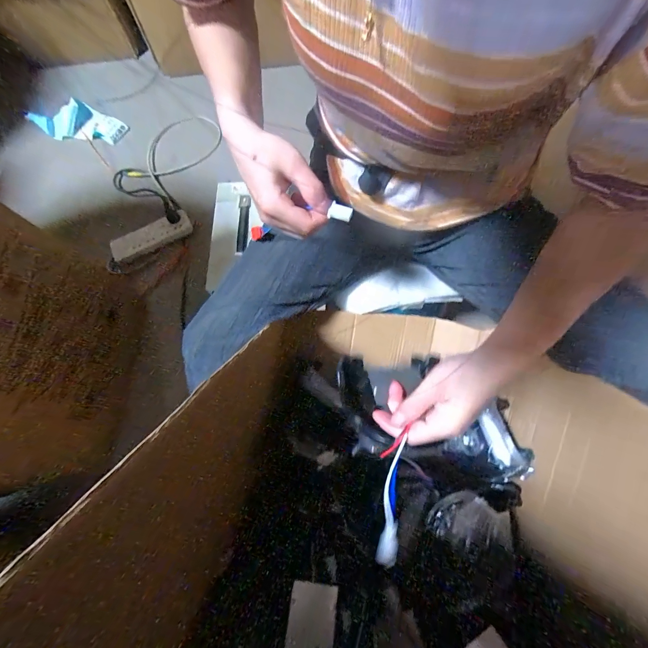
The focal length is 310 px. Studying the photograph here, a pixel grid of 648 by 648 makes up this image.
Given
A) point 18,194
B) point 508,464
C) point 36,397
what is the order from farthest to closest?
point 18,194, point 36,397, point 508,464

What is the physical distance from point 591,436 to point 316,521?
37.9 centimetres

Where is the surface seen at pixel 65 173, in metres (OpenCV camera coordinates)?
(-0.996, -0.580, 1.185)

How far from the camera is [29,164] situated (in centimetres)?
105.7

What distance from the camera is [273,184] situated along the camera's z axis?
248 millimetres

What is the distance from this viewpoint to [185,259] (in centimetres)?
88.9

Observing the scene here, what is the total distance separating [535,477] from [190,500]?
1.622 feet

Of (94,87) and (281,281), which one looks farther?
(94,87)

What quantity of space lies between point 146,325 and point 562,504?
0.916 metres

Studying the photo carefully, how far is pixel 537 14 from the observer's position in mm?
169

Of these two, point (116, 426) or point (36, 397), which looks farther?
point (116, 426)

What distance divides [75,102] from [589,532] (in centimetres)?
161.0

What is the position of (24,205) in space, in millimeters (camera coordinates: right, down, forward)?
(-989, -393, 1017)

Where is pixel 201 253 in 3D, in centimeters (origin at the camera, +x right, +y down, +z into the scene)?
(-36.7, -21.0, 91.9)

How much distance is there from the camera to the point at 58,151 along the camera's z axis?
1.161 meters

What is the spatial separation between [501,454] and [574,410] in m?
0.123

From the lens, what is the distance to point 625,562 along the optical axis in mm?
337

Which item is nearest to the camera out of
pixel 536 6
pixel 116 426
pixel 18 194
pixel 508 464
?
pixel 536 6

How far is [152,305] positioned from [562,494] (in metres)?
0.924

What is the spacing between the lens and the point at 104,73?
1043 mm

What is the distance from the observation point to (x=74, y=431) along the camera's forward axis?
0.673 m

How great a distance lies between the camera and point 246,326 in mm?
416
